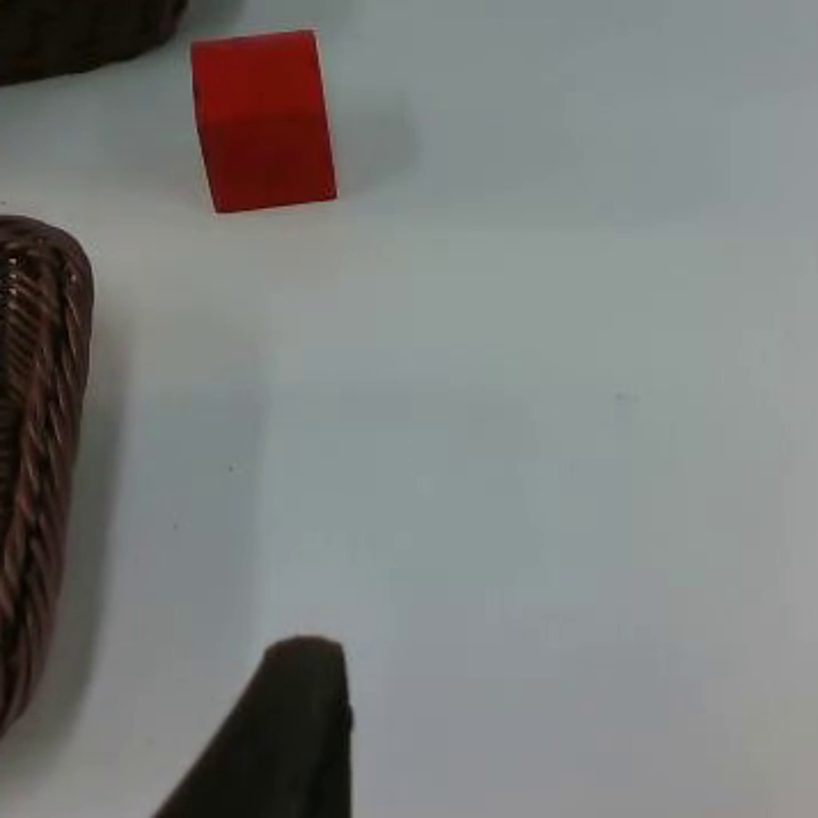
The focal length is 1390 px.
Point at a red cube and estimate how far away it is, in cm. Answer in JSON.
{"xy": [257, 83], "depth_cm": 53.4}
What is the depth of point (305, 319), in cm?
51.9
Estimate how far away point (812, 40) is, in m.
0.610
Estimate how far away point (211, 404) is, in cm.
49.6
